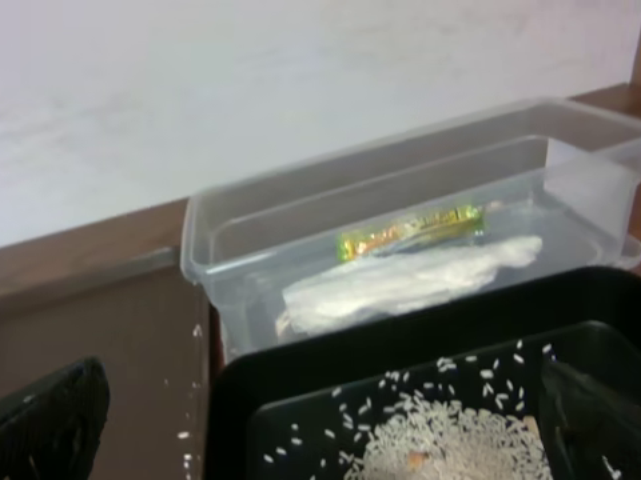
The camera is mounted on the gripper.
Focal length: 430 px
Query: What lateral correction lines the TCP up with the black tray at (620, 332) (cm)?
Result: Just about 19.5 centimetres right.
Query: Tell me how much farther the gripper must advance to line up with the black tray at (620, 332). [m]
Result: Around 0.155 metres to go.
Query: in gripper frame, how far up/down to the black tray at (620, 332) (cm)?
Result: Move the gripper 9.9 centimetres down.
